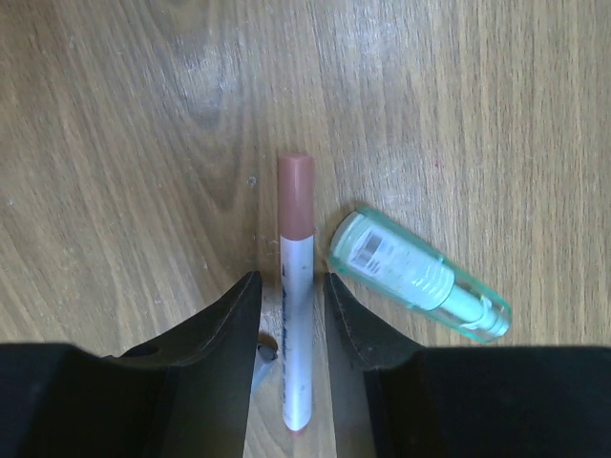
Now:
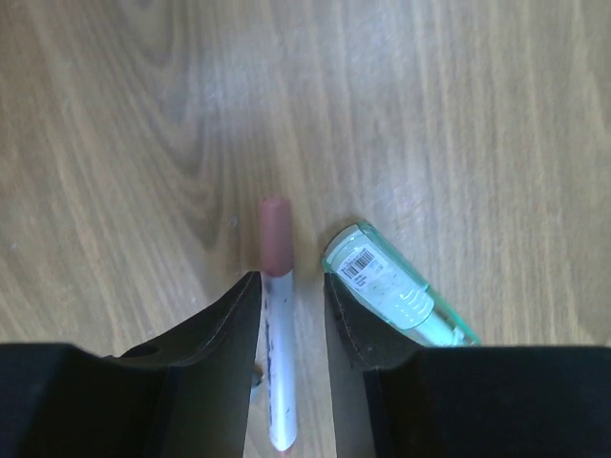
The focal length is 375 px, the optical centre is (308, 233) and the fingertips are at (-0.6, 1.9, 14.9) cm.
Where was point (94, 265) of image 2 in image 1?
[99, 226]
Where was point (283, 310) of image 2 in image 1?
[301, 278]
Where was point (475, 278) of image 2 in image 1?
[505, 248]
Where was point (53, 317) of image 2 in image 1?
[53, 283]
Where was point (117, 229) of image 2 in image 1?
[125, 186]
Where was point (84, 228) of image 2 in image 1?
[89, 184]
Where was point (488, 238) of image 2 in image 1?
[520, 205]
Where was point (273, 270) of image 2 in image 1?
[292, 233]
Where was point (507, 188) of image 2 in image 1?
[542, 152]
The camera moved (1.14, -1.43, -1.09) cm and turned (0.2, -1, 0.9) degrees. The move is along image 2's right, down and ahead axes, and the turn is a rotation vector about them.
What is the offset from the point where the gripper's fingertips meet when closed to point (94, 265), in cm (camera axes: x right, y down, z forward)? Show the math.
Same point in image 1: (99, 226)
Lens distortion: small
Corrected for the turn = (99, 226) rotated by (-0.2, 1, -0.9) degrees = (107, 231)
Parallax in y = 231 − 265 = -34 px
Pixels from centre = 231 − 233 = -2 px
Depth = (focal length × move down − pixels from centre × move ahead) / parallax = (375 × (-1.43) − (-2) × (-1.09)) / (-34) = (-536.25 − 2.18) / (-34) = -538.43 / (-34) = 15.8 cm
Right of the camera = (x − centre x) × depth / focal length = (94 − 308) × 15.8 / 375 = -9.0 cm
Down from the camera = (y − centre y) × depth / focal length = (265 − 233) × 15.8 / 375 = 1.3 cm
From the fingertips = (right, down, depth) − fingertips = (-9.0, 1.3, 15.8) − (-0.6, 1.9, 14.9) = (-8.4, -0.6, 0.9) cm
Between the fingers? no
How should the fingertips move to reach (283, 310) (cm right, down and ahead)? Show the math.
Same point in image 1: (301, 278)
Lens distortion: small
Corrected for the turn = (301, 278) rotated by (-0.2, 1, -0.9) degrees = (308, 279)
Parallax in y = 279 − 310 = -31 px
Pixels from centre = 279 − 233 = 46 px
Depth = (focal length × move down − pixels from centre × move ahead) / parallax = (375 × (-1.43) − 46 × (-1.09)) / (-31) = (-536.25 − (-50.14)) / (-31) = -486.11 / (-31) = 15.7 cm
Right of the camera = (x − centre x) × depth / focal length = (283 − 308) × 15.7 / 375 = -1.0 cm
Down from the camera = (y − centre y) × depth / focal length = (310 − 233) × 15.7 / 375 = 3.2 cm
From the fingertips = (right, down, depth) − fingertips = (-1.0, 3.2, 15.7) − (-0.6, 1.9, 14.9) = (-0.4, 1.3, 0.8) cm
Between the fingers? maybe
